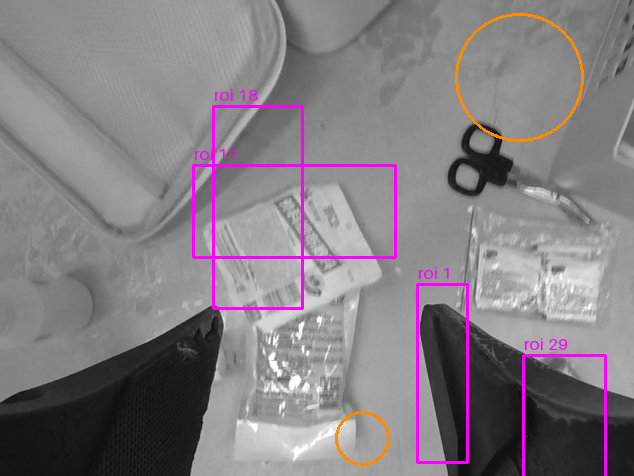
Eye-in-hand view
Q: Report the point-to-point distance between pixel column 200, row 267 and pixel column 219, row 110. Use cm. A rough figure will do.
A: Around 13 cm
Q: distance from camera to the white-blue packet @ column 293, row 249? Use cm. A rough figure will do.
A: Around 33 cm
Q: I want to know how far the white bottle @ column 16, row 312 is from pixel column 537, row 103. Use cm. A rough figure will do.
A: Around 42 cm
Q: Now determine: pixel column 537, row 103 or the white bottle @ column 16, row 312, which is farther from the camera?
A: Pixel column 537, row 103
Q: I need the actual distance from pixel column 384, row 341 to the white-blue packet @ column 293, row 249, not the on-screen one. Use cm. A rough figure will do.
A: Around 11 cm
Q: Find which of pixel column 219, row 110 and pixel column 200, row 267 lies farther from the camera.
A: Pixel column 200, row 267
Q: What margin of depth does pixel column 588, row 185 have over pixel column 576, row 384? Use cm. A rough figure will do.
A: Around 24 cm
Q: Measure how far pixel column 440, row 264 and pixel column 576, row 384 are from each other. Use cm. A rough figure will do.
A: Around 27 cm
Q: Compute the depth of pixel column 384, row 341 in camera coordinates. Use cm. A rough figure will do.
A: Around 34 cm
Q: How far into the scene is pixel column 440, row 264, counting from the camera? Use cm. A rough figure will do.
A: Around 35 cm
